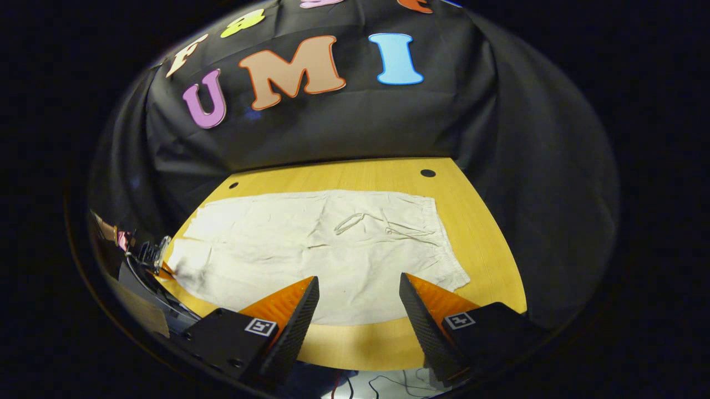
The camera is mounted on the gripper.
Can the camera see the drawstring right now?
yep
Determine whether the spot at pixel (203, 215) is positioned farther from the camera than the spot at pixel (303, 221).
yep
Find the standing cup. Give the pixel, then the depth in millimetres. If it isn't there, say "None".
None
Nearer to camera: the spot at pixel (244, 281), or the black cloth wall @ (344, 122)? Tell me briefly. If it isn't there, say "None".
That would be the spot at pixel (244, 281).
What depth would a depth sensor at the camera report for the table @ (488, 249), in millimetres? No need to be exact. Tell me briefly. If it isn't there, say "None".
It's 308 millimeters away.
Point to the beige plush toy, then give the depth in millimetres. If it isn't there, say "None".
None
